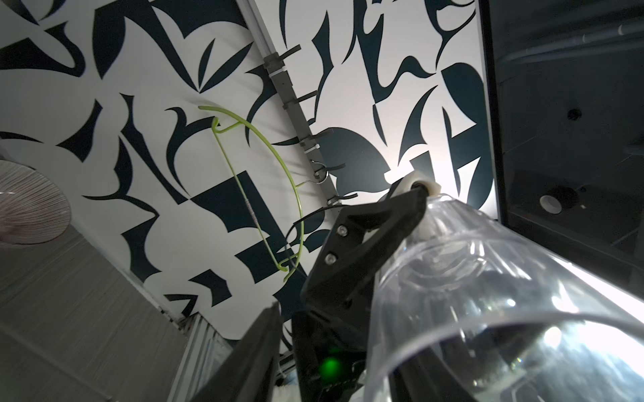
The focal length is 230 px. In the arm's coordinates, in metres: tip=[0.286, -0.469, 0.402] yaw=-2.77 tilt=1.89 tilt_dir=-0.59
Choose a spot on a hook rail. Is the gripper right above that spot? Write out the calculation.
Hook rail: pixel (295, 110)
Spot straight below the gripper: below the picture
Gap right in the picture ≈ -0.288 m
Gap up in the picture ≈ 0.329 m
Picture right, in the arm's axes = (cos(yaw), sin(yaw)) = (cos(-2.77), sin(-2.77)) = (-0.932, -0.363)
Picture up, in the arm's axes = (-sin(yaw), cos(yaw)) = (0.363, -0.932)
Move = gap right × picture right + gap up × picture up = -0.288 × (-0.932, -0.363) + 0.329 × (0.363, -0.932) = (0.388, -0.202) m
Target = tip + move = (0.286, -0.469) + (0.388, -0.202) = (0.674, -0.671) m
Distance to move = √(0.388² + (-0.202)²) = 0.437 m
Lined up (within 0.02 m)? 0.437 ≥ 0.02, so no
